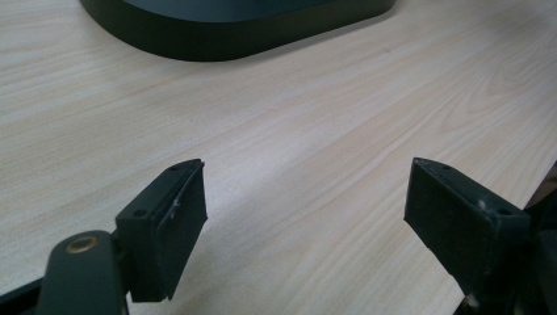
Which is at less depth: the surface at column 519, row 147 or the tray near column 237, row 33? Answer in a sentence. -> Pretty sure it's the tray near column 237, row 33.
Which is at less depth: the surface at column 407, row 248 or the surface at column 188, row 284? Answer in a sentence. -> Pretty sure it's the surface at column 188, row 284.
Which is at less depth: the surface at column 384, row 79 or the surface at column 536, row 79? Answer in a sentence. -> Pretty sure it's the surface at column 384, row 79.
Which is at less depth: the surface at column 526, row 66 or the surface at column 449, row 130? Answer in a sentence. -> Pretty sure it's the surface at column 449, row 130.
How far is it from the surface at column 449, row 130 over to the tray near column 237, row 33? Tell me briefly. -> Around 17 centimetres.
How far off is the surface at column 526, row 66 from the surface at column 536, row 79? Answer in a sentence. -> I'd say 2 centimetres.
